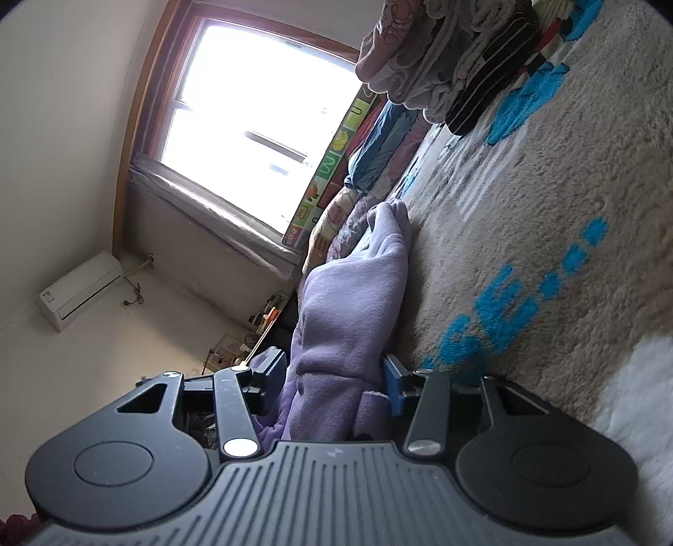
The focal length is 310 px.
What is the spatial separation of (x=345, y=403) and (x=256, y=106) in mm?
2071

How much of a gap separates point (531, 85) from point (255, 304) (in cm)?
235.8

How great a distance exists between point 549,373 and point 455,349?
51 millimetres

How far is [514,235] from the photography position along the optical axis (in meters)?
0.11

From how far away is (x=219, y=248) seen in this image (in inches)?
84.89

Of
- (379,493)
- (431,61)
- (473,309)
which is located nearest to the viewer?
(379,493)

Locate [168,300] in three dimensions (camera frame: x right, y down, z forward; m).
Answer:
(-1.374, 0.157, 2.354)

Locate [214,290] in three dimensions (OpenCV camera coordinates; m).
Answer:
(-0.954, 0.070, 2.398)

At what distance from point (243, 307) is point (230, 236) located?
0.66 metres

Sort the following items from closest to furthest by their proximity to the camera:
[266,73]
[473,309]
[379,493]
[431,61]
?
[379,493] → [473,309] → [431,61] → [266,73]

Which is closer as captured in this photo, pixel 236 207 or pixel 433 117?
pixel 433 117

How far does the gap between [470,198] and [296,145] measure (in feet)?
6.06

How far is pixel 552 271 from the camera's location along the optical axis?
0.08 metres

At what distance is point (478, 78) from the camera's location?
0.830 ft

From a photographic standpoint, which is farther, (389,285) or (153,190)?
(153,190)

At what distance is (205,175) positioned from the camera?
2.02 metres

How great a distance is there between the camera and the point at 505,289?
0.10m

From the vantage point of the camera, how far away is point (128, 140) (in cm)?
177.9

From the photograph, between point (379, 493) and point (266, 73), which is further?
point (266, 73)

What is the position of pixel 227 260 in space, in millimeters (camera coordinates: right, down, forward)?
(-774, -158, 2201)

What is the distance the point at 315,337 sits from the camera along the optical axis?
6.12 inches

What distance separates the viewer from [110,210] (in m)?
2.05

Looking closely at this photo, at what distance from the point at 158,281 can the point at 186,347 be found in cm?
70.3
